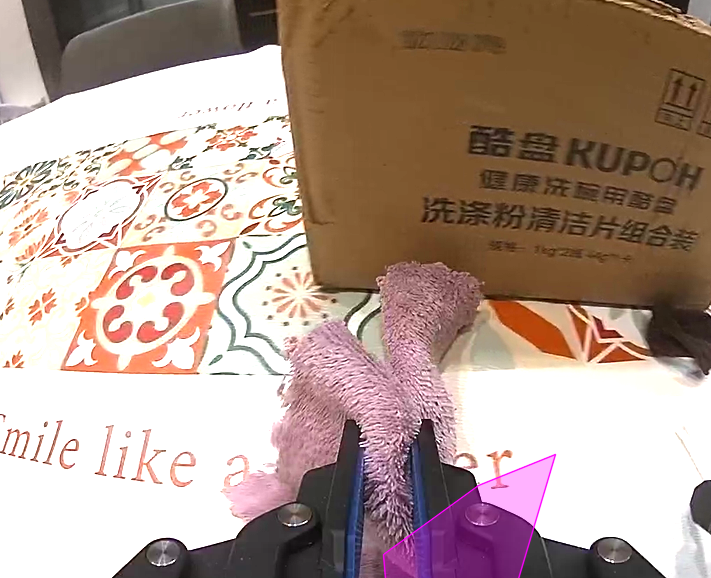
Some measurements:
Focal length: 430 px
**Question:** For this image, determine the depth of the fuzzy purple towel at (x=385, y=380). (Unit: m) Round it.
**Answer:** 0.12 m

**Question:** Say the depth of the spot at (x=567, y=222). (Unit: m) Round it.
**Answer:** 0.17 m

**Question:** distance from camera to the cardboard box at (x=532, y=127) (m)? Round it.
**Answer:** 0.14 m

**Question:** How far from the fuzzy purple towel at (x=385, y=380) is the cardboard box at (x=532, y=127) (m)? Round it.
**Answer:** 0.10 m

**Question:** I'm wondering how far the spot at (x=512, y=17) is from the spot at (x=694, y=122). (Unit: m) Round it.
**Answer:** 0.08 m

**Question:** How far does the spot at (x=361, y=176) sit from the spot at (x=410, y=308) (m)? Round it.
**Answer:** 0.06 m

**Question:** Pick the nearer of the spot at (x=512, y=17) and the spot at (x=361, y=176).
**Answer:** the spot at (x=512, y=17)

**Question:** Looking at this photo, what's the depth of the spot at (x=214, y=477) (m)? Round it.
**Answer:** 0.16 m

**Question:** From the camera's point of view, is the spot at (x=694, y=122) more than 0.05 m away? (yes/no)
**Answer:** yes

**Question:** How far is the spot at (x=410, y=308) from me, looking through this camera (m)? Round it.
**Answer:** 0.16 m

